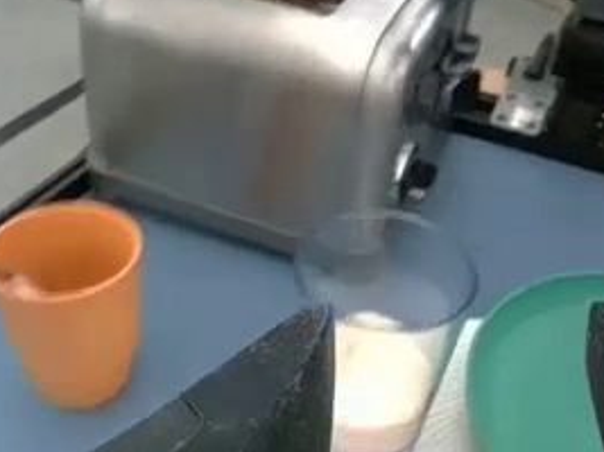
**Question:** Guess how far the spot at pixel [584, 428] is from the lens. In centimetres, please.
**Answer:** 45.8

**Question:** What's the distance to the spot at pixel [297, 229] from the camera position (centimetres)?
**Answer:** 54.4

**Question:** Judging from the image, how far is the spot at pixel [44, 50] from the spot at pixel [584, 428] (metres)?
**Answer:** 2.368

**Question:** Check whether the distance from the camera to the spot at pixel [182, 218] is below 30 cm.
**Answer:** No.

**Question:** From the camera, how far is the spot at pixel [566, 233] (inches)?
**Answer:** 25.1

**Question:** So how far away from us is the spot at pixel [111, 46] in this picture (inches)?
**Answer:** 20.4

